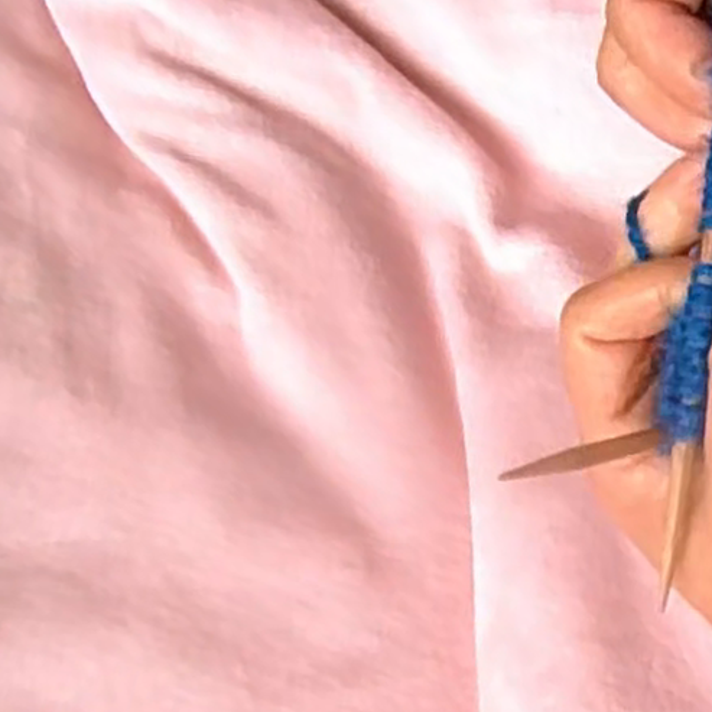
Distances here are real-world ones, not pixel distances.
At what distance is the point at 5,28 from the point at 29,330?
0.552 ft

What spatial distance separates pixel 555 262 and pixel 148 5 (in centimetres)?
21.5

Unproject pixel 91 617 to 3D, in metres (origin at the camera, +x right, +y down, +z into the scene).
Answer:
(-0.099, 0.100, 0.432)

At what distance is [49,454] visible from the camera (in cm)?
46.1

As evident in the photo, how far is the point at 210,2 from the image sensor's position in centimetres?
48.6

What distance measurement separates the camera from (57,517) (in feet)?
1.478

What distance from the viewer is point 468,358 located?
0.429 metres

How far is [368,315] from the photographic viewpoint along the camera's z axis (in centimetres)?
45.4

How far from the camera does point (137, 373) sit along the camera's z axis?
0.469 meters

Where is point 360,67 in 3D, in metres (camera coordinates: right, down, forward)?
(0.003, -0.127, 0.479)

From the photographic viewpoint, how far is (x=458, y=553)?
42.5 cm

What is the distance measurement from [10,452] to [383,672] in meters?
0.179

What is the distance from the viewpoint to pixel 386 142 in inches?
18.92

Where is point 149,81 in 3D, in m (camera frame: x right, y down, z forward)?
(-0.090, -0.122, 0.499)

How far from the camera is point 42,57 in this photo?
550 mm

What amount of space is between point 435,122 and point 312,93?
0.188 ft
